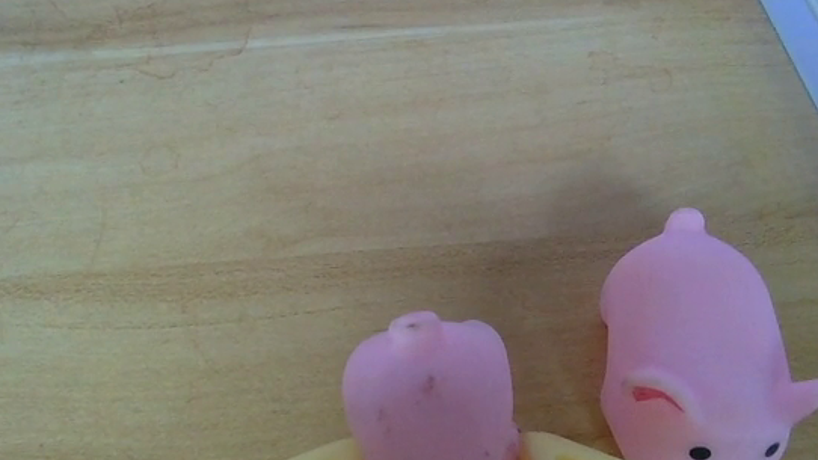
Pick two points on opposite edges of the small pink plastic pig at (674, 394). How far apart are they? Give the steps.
Physical size ≈ 3.6 cm
Edge pixels: (620, 448), (771, 298)
Size in the image = √((771 − 620)² + (448 − 298)²) = 213 px
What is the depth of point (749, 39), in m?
0.163
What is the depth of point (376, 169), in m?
0.143
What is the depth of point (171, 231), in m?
0.136
